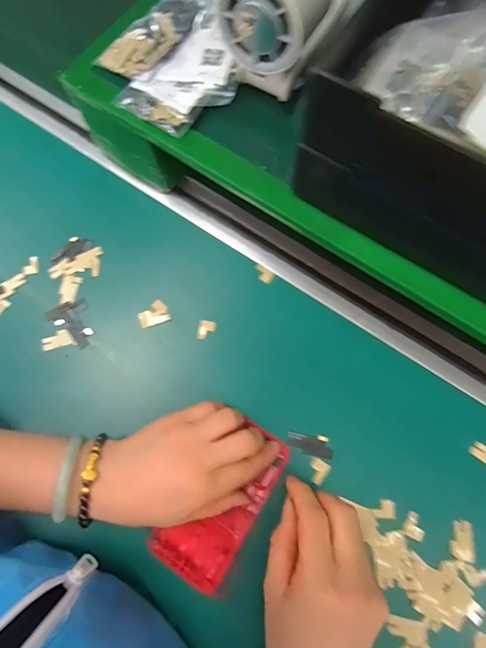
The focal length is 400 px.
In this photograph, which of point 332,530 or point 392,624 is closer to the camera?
point 332,530

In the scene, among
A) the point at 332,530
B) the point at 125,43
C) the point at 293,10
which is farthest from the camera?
the point at 125,43

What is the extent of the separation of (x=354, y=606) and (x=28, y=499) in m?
0.230

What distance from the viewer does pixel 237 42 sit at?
0.257 metres

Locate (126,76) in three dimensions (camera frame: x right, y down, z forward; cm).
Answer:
(-9.5, -20.2, 30.4)

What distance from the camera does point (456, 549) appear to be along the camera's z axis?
1.091 feet

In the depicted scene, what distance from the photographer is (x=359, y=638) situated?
0.879 feet

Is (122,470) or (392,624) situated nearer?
(122,470)

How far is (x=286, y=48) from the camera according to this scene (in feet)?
0.794

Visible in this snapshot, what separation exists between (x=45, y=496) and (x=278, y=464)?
0.588 ft

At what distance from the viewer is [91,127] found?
14.55 inches

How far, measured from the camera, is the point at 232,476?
0.305 metres

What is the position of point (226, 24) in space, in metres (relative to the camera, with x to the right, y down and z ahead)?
(-0.011, -0.200, 0.248)

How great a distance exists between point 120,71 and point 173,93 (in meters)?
0.054

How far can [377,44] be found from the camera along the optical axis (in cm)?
21.3

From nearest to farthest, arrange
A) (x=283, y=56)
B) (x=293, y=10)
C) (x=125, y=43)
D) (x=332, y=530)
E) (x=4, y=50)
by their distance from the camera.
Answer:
(x=293, y=10), (x=283, y=56), (x=332, y=530), (x=125, y=43), (x=4, y=50)

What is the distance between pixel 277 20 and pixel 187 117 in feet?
0.304

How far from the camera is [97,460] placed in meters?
0.297

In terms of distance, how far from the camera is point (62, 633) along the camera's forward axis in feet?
0.733

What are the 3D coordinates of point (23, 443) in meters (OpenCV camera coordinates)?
(-0.167, 0.089, 0.308)

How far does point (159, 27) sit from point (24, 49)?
0.376 meters

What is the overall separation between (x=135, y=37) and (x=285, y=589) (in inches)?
16.51

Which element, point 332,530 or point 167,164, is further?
point 167,164
